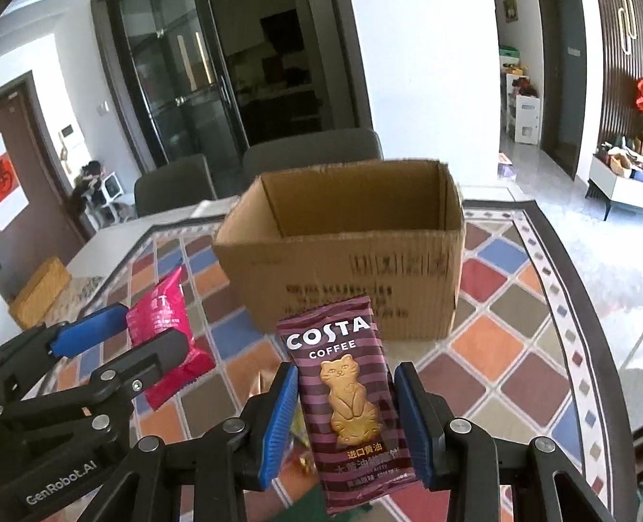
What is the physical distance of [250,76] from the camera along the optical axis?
9.314ft

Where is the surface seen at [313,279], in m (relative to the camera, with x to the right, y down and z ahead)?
(-0.007, 0.017, 0.272)

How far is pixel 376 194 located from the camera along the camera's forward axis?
0.354 meters

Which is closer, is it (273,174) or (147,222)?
(273,174)

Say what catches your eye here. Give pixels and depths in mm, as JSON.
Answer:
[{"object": "Costa biscuit pack", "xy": [349, 401], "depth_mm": 108}]

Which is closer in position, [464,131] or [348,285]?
[348,285]

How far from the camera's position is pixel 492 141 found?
1138 millimetres

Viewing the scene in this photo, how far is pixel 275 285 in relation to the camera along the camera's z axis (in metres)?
0.289

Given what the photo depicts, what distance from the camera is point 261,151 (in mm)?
728

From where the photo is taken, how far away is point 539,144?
2507mm

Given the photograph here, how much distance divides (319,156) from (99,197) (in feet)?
6.301

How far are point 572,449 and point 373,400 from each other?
0.817 feet

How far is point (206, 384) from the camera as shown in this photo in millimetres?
324

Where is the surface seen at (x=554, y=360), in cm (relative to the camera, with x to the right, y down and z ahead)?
(25.4, 10.4, 23.5)

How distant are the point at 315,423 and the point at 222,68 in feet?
5.599

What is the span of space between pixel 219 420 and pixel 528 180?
2646 mm

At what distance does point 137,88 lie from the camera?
1.402 meters

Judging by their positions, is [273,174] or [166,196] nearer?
[273,174]
